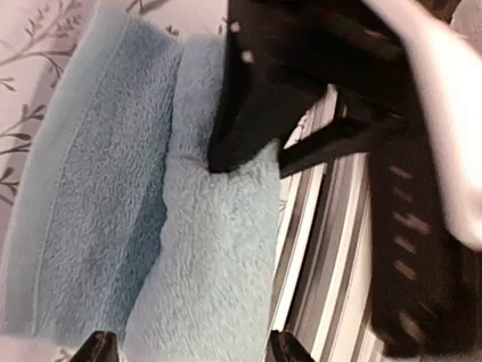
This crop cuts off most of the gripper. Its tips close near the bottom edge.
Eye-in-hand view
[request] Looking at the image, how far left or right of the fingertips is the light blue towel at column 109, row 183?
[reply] left 3.6 cm
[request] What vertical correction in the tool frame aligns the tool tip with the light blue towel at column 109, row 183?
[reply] up 0.3 cm
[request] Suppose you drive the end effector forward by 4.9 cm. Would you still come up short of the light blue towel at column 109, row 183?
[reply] yes
